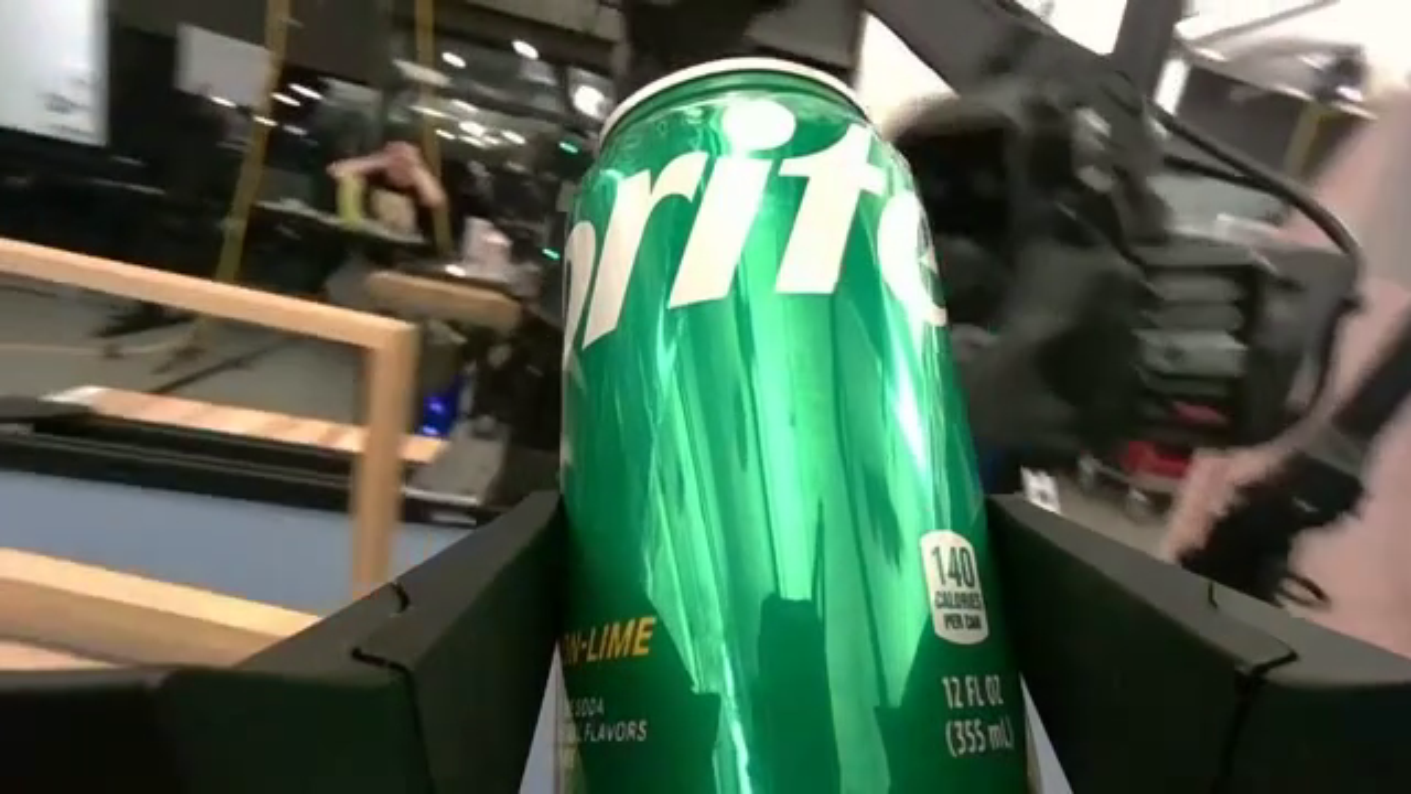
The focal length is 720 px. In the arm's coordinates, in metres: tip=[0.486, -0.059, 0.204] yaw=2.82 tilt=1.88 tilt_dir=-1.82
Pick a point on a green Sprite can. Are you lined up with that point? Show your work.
Green Sprite can: pixel (785, 647)
Spot straight below the gripper: (777, 527)
Error right in the image ~ 0.000 m
Error up in the image ~ -0.028 m
Image right, in the arm's axes = (cos(yaw), sin(yaw)) = (cos(2.82), sin(2.82)) = (-0.949, 0.316)
Image up, in the arm's axes = (-sin(yaw), cos(yaw)) = (-0.316, -0.949)
Move = error right * image right + error up * image up = 0.000 * (-0.949, 0.316) + (-0.028) * (-0.316, -0.949) = (0.009, 0.027) m
New position = tip + move = (0.486, -0.059) + (0.009, 0.027) = (0.495, -0.032) m
Distance to move = sqrt(0.009**2 + 0.027**2) = 0.028 m
Lined up (within 0.02 m)? 0.028 >= 0.02, so no
